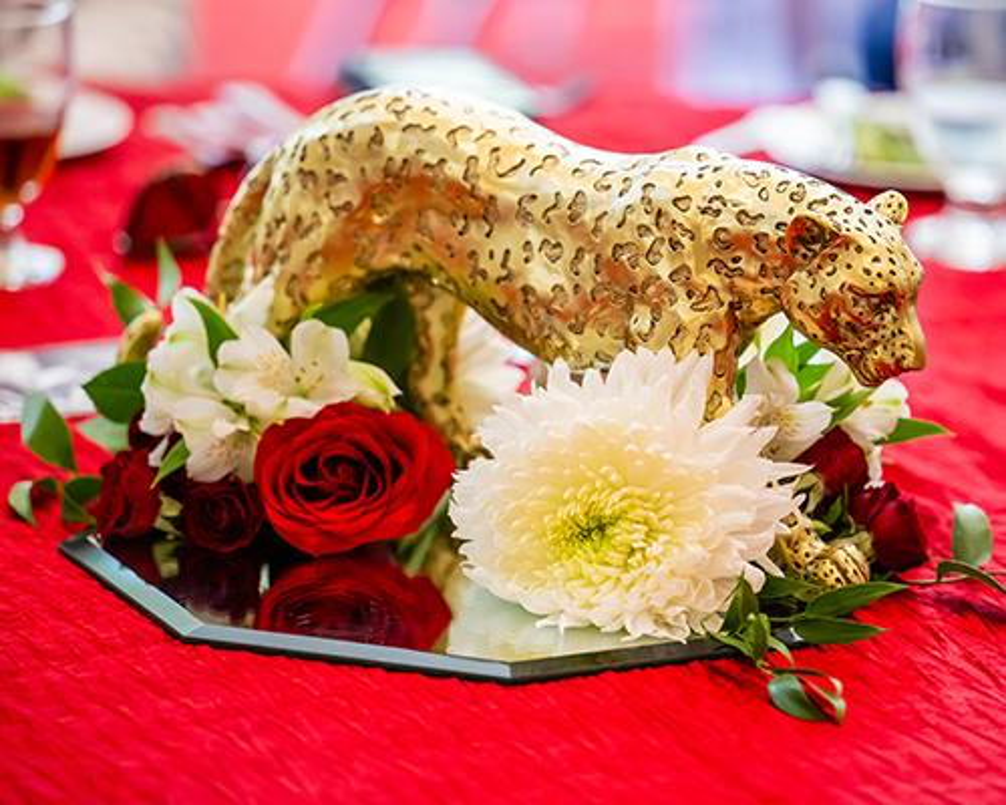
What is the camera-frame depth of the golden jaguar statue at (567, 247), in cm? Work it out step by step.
Opposite edges: (219, 224), (920, 368)
Real size across the view ≈ 25.9 cm
Size in the image = √((920 − 219)² + (368 − 224)²) = 716 px
Focal length ≈ 3060 px
Distance from the camera = focal length × real size ÷ size in the image = 3060 × 25.9 ÷ 716 = 110.7 cm
